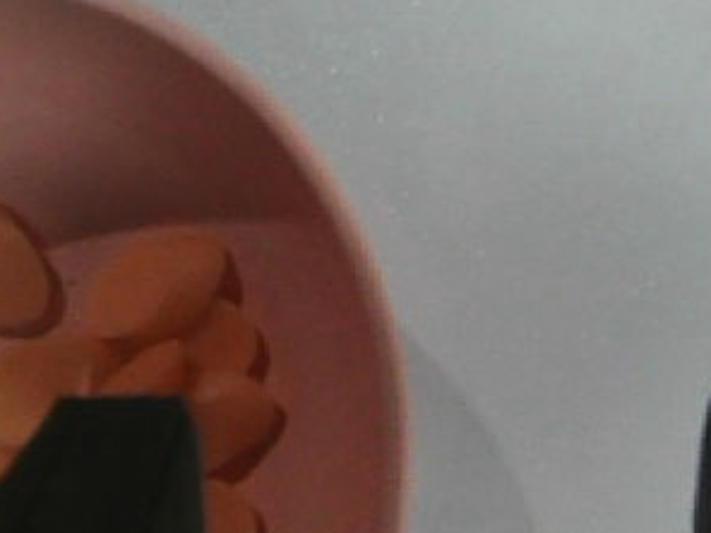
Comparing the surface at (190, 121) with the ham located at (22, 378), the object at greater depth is the ham located at (22, 378).
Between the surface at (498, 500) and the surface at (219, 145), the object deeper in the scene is the surface at (498, 500).
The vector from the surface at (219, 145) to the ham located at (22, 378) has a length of 6 cm.
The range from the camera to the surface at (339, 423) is 18 cm.
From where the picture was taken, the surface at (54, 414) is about 11 cm away.
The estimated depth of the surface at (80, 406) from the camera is 11 cm.
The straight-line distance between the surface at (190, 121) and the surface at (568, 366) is 8 cm.
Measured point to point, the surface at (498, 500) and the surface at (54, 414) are 12 cm apart.
